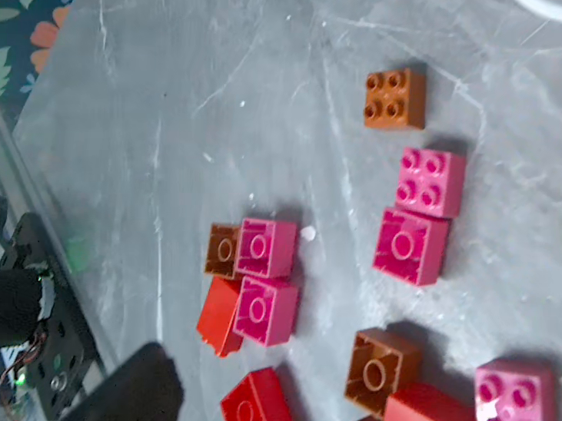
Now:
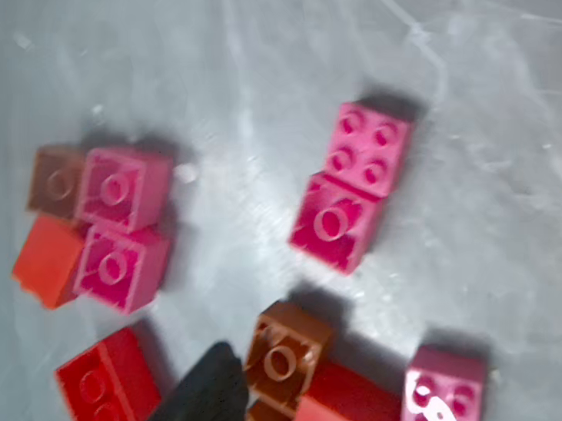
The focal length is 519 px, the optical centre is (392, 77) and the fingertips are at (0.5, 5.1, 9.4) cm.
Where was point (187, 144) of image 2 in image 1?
[308, 210]
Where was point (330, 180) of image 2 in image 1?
[398, 209]
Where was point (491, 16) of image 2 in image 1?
[513, 59]
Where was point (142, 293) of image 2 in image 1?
[278, 330]
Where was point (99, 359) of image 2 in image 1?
[249, 389]
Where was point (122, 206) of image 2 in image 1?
[263, 258]
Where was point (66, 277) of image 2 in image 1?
[229, 325]
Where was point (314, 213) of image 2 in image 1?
[390, 238]
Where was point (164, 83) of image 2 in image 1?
[292, 167]
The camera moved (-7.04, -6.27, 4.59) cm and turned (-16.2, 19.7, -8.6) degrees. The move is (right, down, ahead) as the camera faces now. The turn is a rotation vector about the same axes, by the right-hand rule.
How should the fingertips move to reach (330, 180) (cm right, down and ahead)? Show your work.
Match in image 1: (398, 209)
Lens distortion: small
Without the rotation = (398, 209) rotated by (16.2, -19.7, 8.6) degrees = (205, 47)
Disparity in y = 47 - 180 = -133 px
Pixels from centre = 47 - 77 = -30 px
Depth = (focal length × move down - pixels from centre × move ahead) / disparity = (519 × (-6.27) - (-30) × 4.59) / (-133) = (-3254.13 - (-137.7)) / (-133) = -3116.43 / (-133) = 23.4 cm
Right of the camera ≈ -2.8 cm
Down from the camera ≈ 4.4 cm
Offset = (right, down, depth) - fingertips = (-2.8, 4.4, 23.4) - (0.5, 5.1, 9.4) = (-3.3, -0.7, 14.0) cm
If I closed now, would that point be between the fingertips? no
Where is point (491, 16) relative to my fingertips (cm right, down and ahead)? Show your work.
Match in image 1: (513, 59)
Lens distortion: small
Without the rotation = (513, 59) rotated by (16.2, -19.7, 8.6) degrees = (346, -87)
Disparity in x = 346 - 491 = -145 px
Pixels from centre = 346 - 392 = -46 px
Depth = (focal length × move right - pixels from centre × move ahead) / disparity = (519 × (-7.04) - (-46) × 4.59) / (-145) = (-3653.76 - (-211.14)) / (-145) = -3442.62 / (-145) = 23.7 cm
Right of the camera ≈ 4.5 cm
Down from the camera ≈ -2.6 cm
Offset = (right, down, depth) - fingertips = (4.5, -2.6, 23.7) - (0.5, 5.1, 9.4) = (4.0, -7.7, 14.3) cm
If I closed now, would that point be between the fingertips? no
